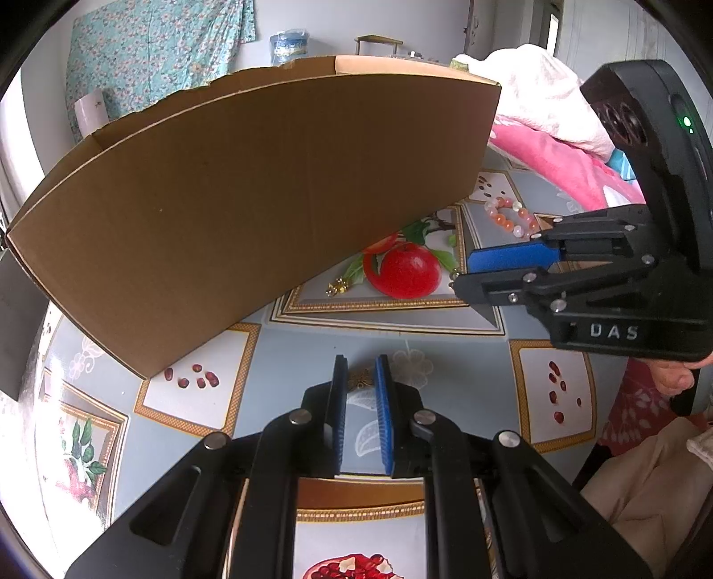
1. Is the gold earring near (x=339, y=285) further away from the camera than the spot at pixel (x=137, y=210)? Yes or no?
yes
2. how far apart the cardboard box near (x=268, y=178) and the gold earring near (x=339, y=285)
7.7 cm
3. Is distance camera to the cardboard box near (x=268, y=178) smaller than 7 cm? Yes or no?
no
4. Say the depth of the spot at pixel (x=441, y=331).
14.0 cm
5. Would you say the spot at pixel (x=262, y=435) or the spot at pixel (x=161, y=342) is farther from the camera?
the spot at pixel (x=161, y=342)
6. Can you tell how far the spot at pixel (x=259, y=120) is from the camera?
7.3 cm
7. depth of the spot at pixel (x=125, y=267)
7.3 cm
8. More than 10 cm between the camera and the spot at pixel (x=448, y=184)? Yes or no?
yes
